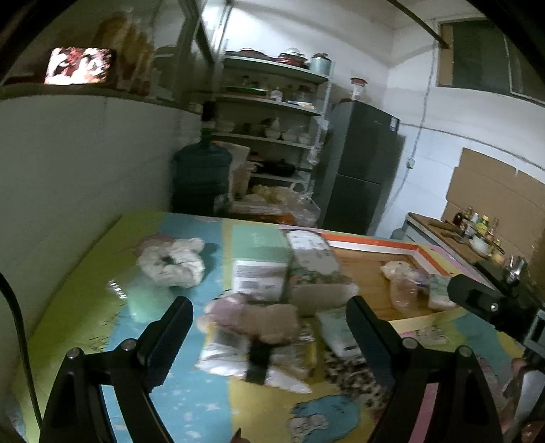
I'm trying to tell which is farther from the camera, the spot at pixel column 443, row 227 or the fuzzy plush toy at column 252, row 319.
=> the spot at pixel column 443, row 227
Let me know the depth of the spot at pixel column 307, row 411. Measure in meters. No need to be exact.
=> approximately 0.14 m
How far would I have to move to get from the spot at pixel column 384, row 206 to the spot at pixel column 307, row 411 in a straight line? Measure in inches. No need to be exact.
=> approximately 95 in
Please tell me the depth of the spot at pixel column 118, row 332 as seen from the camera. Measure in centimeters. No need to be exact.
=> approximately 17 cm
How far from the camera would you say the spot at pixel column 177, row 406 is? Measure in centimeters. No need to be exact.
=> approximately 12 cm
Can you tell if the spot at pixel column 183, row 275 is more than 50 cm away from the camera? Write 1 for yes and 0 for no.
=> 0
